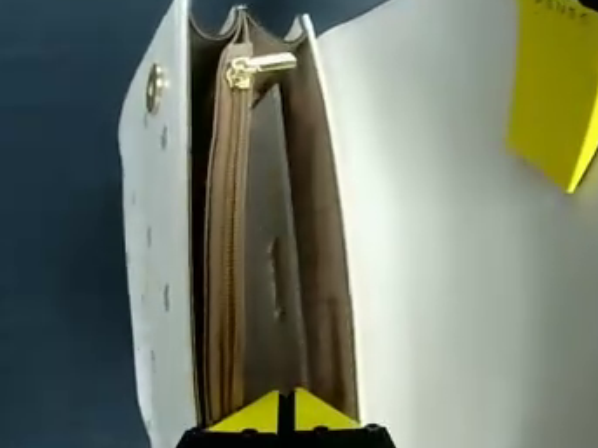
1. Which one's further back, the surface at x=536, y=131 or the surface at x=129, y=13?
the surface at x=129, y=13
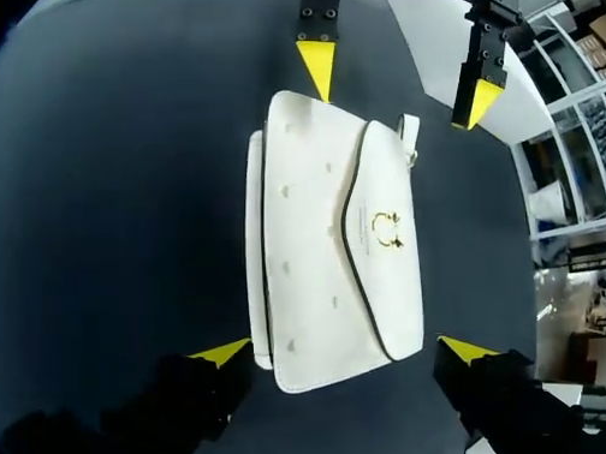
2. Which one's further back, the bag @ x=318, y=250 or the surface at x=354, y=143?
the surface at x=354, y=143
